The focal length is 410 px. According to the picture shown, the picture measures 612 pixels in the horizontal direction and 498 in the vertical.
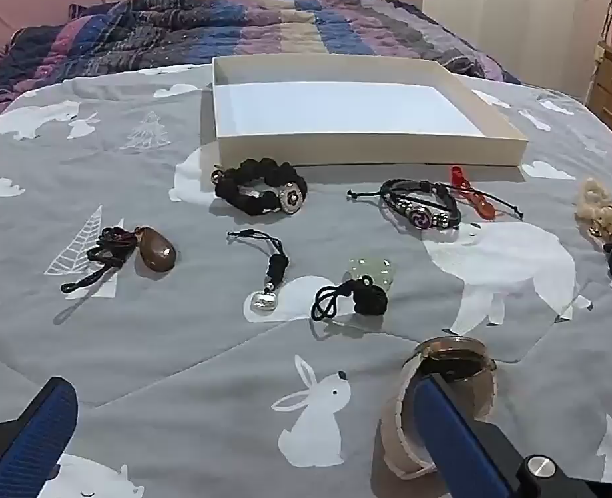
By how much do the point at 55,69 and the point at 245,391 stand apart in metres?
1.62

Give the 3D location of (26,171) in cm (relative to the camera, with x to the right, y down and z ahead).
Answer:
(-28.5, -8.5, 35.0)

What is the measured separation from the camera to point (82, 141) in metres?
0.40

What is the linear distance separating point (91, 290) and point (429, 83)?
529 mm

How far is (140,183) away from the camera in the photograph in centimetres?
34.0

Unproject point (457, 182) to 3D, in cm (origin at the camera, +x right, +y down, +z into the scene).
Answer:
(14.3, -6.2, 36.3)

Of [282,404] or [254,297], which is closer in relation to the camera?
[282,404]

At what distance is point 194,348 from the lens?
8.94 inches

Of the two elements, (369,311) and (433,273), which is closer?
(369,311)

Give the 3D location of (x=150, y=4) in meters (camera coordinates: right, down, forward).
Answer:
(-0.710, -1.218, 1.664)

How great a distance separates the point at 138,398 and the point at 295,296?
0.378 ft

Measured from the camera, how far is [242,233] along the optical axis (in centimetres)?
29.8

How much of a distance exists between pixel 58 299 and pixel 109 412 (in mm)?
96

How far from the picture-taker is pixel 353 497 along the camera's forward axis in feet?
0.56

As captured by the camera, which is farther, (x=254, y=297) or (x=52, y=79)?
(x=52, y=79)

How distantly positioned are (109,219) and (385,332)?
0.741 feet

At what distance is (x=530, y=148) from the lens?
0.46 meters

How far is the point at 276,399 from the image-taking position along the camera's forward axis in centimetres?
20.8

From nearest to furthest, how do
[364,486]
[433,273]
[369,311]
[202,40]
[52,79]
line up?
[364,486]
[369,311]
[433,273]
[52,79]
[202,40]

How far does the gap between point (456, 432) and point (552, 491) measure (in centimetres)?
3.2

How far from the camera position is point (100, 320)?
0.765 ft

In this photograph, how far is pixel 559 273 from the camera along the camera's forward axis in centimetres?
29.8

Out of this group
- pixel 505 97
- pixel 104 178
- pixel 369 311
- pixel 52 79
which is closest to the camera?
pixel 369 311
